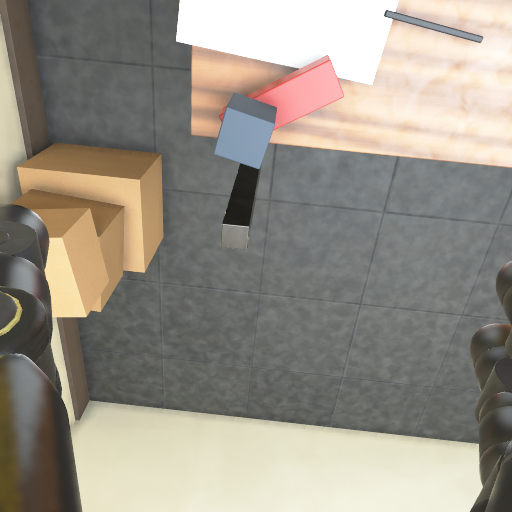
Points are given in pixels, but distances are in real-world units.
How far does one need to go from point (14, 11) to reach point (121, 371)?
144.5 cm

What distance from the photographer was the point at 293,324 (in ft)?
5.977

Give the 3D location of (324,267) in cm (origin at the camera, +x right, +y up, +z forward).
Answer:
(25.9, -4.3, 167.5)

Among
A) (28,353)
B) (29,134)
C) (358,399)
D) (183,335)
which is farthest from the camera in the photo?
(358,399)

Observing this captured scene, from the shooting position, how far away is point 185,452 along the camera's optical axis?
1.940m

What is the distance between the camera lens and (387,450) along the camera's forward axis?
6.675ft

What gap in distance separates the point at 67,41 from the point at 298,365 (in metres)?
1.479

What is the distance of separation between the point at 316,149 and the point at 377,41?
0.880 metres

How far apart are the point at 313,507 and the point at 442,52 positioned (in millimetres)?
1750

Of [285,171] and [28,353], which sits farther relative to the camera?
[285,171]

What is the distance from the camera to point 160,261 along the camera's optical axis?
171.0 cm

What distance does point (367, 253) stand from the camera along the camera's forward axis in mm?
1632

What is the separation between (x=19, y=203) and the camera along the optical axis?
4.024 feet

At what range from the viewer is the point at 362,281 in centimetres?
169.5

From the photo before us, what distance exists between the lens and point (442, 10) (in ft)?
1.819

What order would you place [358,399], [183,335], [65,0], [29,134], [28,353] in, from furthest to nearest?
[358,399] > [183,335] > [29,134] > [65,0] > [28,353]

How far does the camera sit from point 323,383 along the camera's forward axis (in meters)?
1.979

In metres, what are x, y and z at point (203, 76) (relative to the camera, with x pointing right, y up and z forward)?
(-0.073, 0.248, 0.613)

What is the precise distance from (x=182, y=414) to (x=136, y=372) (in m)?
0.310

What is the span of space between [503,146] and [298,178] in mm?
902

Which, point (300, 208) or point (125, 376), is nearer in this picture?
point (300, 208)

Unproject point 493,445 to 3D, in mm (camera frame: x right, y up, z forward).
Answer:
(68, -54, 127)
